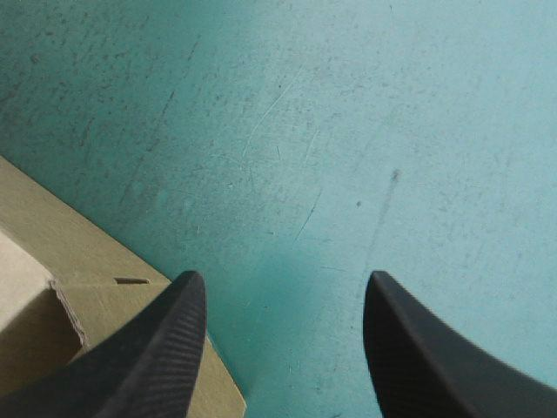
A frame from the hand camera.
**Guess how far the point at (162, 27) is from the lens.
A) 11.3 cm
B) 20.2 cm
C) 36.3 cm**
C

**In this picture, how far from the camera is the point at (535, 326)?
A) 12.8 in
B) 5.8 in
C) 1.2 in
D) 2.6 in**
A

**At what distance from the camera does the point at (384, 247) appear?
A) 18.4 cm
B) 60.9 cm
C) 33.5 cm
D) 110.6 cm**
C

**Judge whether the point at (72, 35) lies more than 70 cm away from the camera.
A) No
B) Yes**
A

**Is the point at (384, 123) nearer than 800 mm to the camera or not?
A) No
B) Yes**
B

